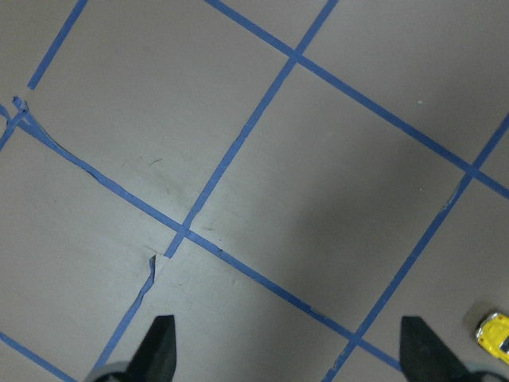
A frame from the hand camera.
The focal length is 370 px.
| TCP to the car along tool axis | 9.4in |
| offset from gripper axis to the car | 9.8in to the right, 5.1in down |
